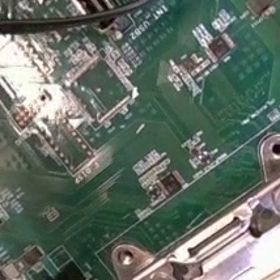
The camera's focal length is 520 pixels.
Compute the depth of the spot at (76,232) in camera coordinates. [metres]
approximately 0.166m
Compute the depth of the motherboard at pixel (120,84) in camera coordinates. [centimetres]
approximately 15.8cm
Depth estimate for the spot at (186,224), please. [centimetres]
approximately 15.8cm
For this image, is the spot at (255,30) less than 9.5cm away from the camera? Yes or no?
no
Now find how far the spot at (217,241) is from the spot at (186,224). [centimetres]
approximately 1.2cm
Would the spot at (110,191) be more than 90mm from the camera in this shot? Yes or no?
yes
